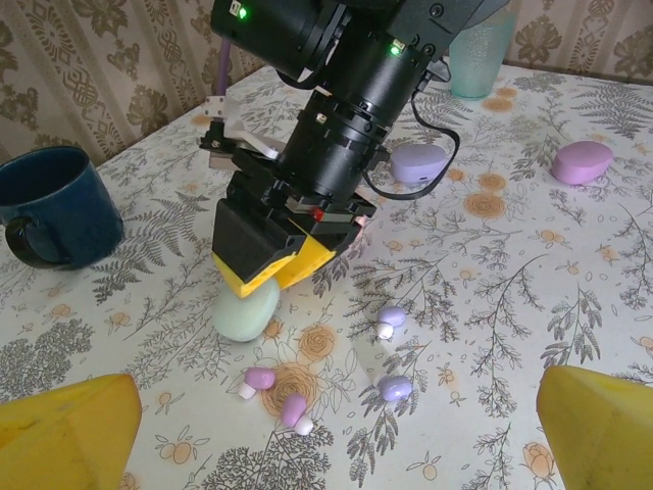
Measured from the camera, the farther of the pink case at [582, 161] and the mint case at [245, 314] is the pink case.
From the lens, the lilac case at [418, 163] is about forty-two centimetres away.
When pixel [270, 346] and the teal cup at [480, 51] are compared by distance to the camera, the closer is pixel [270, 346].
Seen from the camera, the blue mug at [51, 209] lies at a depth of thirty-three centimetres.
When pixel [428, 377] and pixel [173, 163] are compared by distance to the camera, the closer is pixel [428, 377].
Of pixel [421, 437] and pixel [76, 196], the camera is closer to pixel [421, 437].
